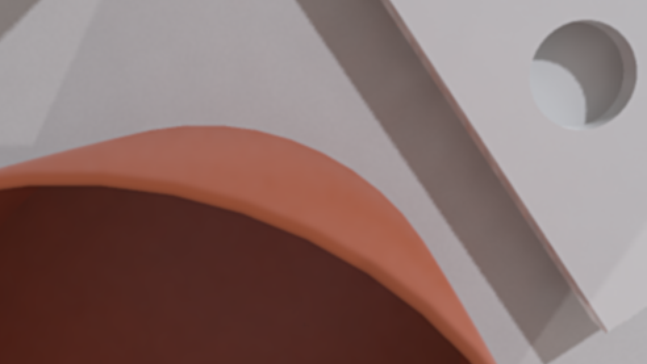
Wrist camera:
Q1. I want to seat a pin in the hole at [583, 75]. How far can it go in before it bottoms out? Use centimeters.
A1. About 0.7 cm

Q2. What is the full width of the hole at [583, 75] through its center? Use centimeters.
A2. About 1.7 cm

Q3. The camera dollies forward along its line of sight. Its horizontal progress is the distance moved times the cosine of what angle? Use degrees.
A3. About 82°

